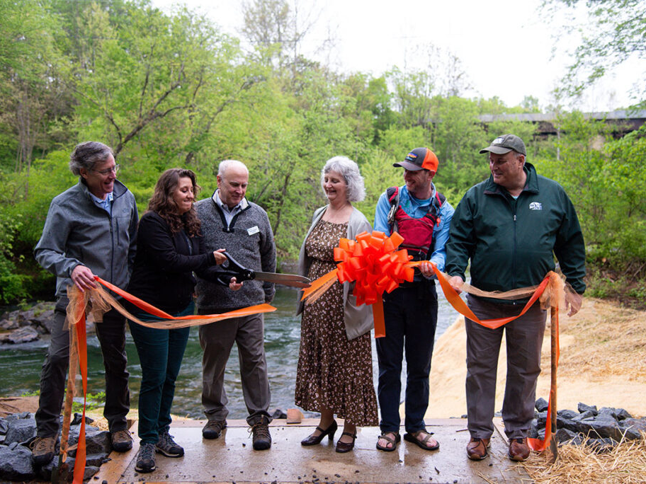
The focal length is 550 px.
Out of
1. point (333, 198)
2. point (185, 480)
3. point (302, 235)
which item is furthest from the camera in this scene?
point (302, 235)

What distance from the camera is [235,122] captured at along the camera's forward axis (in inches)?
886

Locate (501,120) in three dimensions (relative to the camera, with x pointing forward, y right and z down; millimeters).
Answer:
(44681, 14414, -9793)

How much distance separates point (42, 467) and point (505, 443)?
3.12m

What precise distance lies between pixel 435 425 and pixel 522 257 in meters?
1.66

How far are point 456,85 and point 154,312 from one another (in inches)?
1773

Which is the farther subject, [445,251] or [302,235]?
[302,235]

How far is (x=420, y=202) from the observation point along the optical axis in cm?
402

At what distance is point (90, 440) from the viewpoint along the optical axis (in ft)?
12.1

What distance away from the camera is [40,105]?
2610 centimetres

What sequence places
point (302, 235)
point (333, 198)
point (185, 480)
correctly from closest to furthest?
point (185, 480), point (333, 198), point (302, 235)

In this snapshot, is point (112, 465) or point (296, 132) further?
point (296, 132)

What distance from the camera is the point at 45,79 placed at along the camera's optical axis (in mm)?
24703

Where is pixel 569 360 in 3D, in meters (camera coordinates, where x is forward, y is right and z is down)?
(8.25, 3.66, 1.77)

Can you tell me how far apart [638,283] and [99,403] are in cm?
1122

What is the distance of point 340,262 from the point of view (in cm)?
385

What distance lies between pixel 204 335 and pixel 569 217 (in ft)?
8.94

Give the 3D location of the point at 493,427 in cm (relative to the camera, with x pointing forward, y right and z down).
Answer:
(389, 120, 131)

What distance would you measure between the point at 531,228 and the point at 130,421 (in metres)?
3.35

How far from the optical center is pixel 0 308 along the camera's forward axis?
57.4ft

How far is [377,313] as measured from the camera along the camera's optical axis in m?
3.85

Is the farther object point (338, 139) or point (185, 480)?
point (338, 139)

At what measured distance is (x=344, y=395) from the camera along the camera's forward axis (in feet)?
13.0
